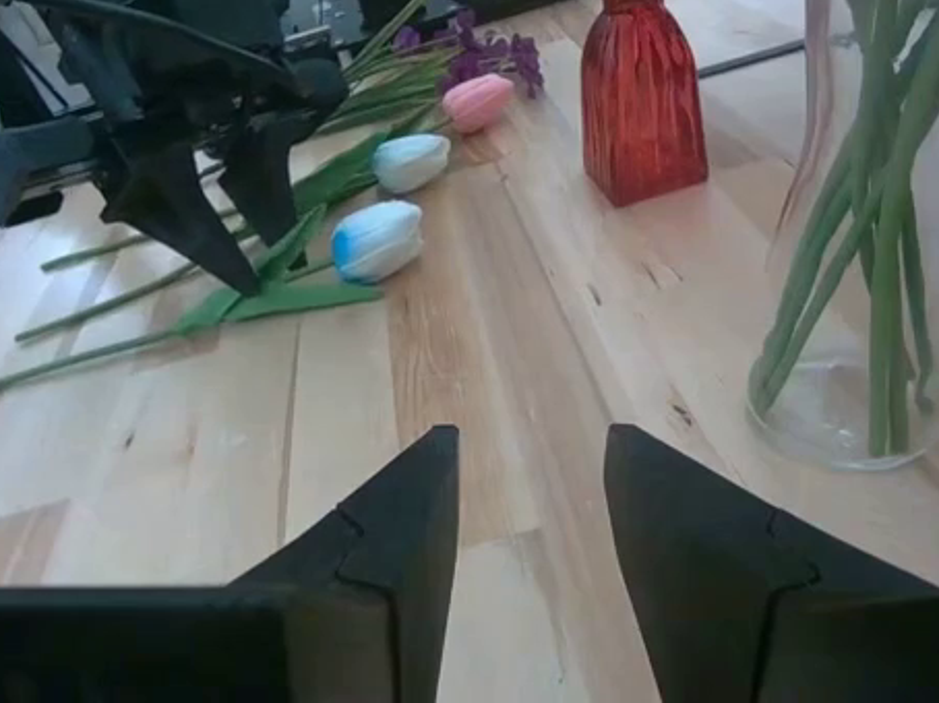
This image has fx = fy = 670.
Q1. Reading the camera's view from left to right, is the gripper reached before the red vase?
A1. Yes

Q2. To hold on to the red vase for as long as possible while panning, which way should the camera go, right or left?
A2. Right

